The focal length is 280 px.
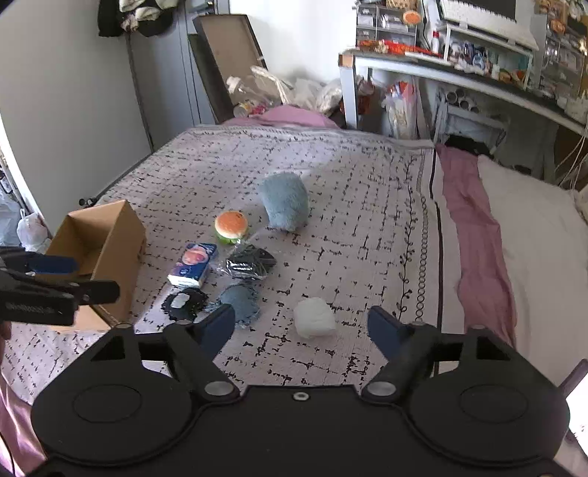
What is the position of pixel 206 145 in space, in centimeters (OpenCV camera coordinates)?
(-24.2, -25.7, 70.9)

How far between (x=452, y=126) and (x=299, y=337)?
45.96 inches

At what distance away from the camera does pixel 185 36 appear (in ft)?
3.599

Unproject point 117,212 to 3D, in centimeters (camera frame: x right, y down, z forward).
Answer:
(-30.1, -4.5, 40.0)

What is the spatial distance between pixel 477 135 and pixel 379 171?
79.7cm

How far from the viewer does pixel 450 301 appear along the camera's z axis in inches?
12.63

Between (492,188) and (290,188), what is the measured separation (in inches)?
18.55

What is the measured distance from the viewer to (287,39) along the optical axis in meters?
1.000

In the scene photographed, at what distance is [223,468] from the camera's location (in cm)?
3.3

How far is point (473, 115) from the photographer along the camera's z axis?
2.554 ft

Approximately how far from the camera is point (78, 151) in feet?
3.804

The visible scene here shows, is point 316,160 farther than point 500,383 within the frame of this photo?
Yes

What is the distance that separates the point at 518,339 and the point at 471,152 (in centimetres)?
92.9

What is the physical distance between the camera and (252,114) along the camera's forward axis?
97.6cm

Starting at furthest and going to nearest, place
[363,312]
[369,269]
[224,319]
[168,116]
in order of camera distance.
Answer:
[168,116] > [369,269] > [363,312] > [224,319]

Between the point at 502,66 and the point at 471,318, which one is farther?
the point at 502,66

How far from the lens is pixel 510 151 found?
0.874 metres

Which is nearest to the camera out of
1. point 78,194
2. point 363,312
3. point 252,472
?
point 252,472

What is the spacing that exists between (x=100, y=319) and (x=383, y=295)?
1.222 ft

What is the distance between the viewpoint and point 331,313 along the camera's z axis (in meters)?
0.304

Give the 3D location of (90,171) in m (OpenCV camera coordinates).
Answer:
(-1.210, -0.403, 1.279)

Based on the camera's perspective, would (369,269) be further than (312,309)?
Yes

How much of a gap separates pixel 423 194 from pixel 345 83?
438 mm
